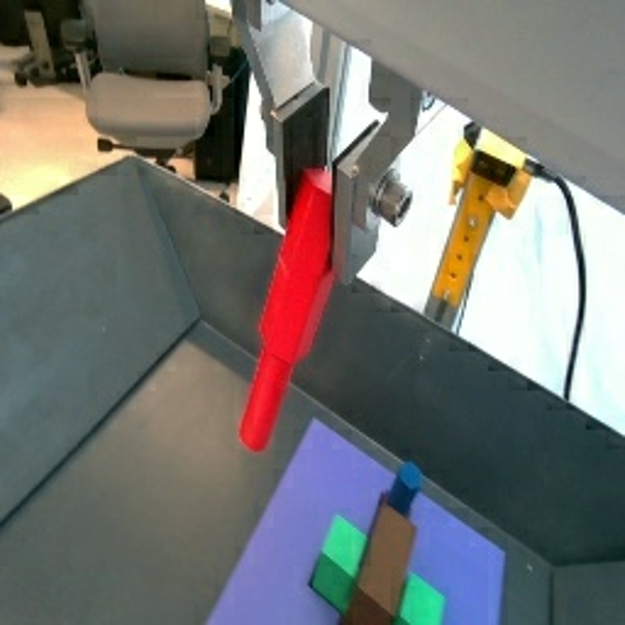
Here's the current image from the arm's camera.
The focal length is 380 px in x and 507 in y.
Camera-to-point column 352, row 438 range?
Answer: About 52.2 cm
Which is more close to camera, point column 106, row 594 or point column 364, row 401?
Answer: Point column 106, row 594
What is the depth value of point column 235, row 579?
Answer: About 34.5 cm
